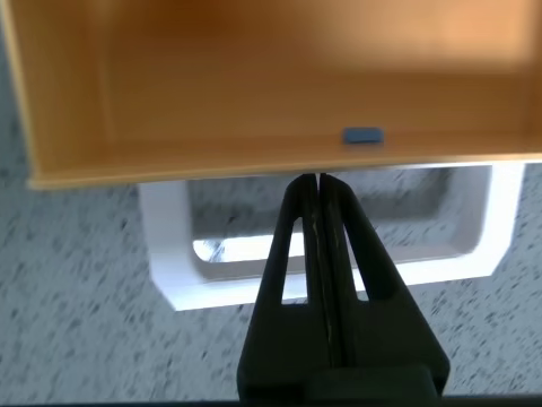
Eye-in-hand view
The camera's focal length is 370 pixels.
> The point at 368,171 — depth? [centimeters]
~17.7 centimeters
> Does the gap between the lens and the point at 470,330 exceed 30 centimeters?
No
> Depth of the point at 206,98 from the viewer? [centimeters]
~14.0 centimeters
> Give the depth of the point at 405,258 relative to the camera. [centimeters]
~18.3 centimeters
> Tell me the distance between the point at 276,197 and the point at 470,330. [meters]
~0.149 meters
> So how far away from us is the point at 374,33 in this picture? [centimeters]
~14.0 centimeters
